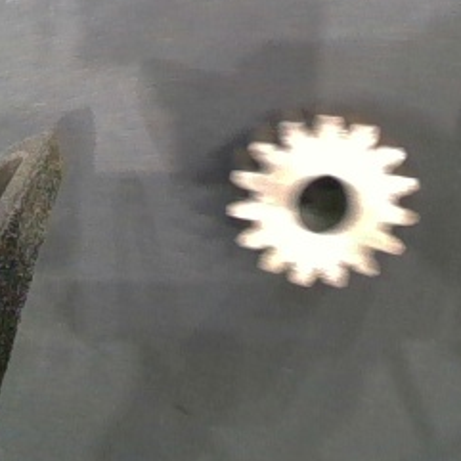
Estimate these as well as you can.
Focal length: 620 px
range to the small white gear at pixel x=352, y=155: 14 cm
